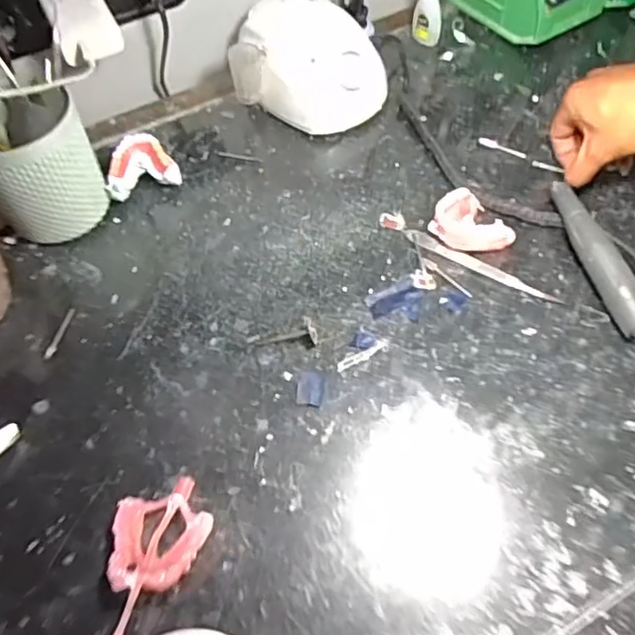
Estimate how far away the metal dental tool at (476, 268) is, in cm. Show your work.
Edges: (404, 229), (555, 303)
Physical size across the view ≈ 13.8 cm
Size in pixels = √((555 - 404)² + (303 - 229)²) = 168 px
Focal length ≈ 610 px
Distance = focal length · physical size / size in pixels = 610 · 13.8 / 168 = 50.1 cm
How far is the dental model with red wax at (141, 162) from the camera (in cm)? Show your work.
Edges: (106, 188), (179, 166)
Physical size across the view ≈ 7.1 cm
Size in pixels = √((179 - 106)² + (188 - 166)²) = 76 px
Distance = focal length · physical size / size in pixels = 610 · 7.1 / 76 = 57.0 cm
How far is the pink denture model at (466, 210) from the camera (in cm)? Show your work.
Edges: (446, 193), (506, 247)
Physical size across the view ≈ 6.8 cm
Size in pixels = √((506 - 446)² + (247 - 193)²) = 81 px
Distance = focal length · physical size / size in pixels = 610 · 6.8 / 81 = 51.2 cm
